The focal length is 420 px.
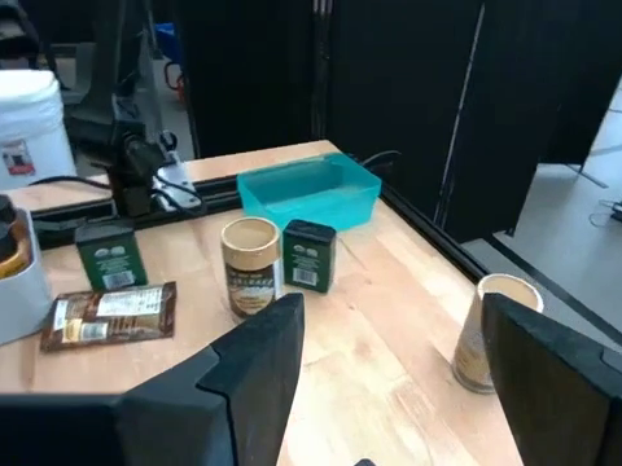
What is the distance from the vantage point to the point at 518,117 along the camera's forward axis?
5.193 feet

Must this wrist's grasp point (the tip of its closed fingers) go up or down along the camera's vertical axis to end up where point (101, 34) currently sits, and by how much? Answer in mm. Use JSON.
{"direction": "up", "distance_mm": 255}

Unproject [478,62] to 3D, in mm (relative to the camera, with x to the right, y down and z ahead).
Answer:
(578, -587, 1389)

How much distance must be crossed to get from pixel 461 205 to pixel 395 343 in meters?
1.45

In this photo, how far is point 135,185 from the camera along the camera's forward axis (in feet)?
1.93

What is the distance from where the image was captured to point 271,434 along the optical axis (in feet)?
0.26

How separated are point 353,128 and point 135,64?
0.93m

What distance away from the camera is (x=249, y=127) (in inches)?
57.32

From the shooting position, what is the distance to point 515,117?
5.177 feet

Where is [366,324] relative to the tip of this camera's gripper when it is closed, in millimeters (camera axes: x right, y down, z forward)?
(42, 86, 368)

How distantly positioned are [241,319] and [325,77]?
0.98m

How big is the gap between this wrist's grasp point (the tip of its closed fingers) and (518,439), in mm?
41

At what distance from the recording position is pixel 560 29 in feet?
4.65

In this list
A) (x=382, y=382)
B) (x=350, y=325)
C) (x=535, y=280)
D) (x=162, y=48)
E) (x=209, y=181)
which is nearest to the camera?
(x=382, y=382)

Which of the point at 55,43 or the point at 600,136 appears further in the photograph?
the point at 600,136

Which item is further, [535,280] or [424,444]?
[535,280]

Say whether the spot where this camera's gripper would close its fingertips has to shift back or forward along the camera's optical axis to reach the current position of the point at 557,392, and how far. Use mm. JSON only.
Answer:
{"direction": "back", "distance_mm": 40}

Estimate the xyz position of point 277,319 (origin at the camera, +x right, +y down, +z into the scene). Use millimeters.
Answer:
(-7, 18, 88)

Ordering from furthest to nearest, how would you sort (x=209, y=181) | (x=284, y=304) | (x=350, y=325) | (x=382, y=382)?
(x=209, y=181) > (x=350, y=325) > (x=382, y=382) > (x=284, y=304)

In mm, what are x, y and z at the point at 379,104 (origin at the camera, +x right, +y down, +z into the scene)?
(226, -425, 1367)

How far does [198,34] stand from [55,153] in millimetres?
974

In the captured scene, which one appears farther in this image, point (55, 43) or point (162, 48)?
point (162, 48)

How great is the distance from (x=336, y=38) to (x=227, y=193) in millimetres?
765

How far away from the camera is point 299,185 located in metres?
0.67

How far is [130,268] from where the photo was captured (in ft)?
1.64

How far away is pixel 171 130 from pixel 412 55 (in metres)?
1.81

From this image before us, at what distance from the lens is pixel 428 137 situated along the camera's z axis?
1504 millimetres
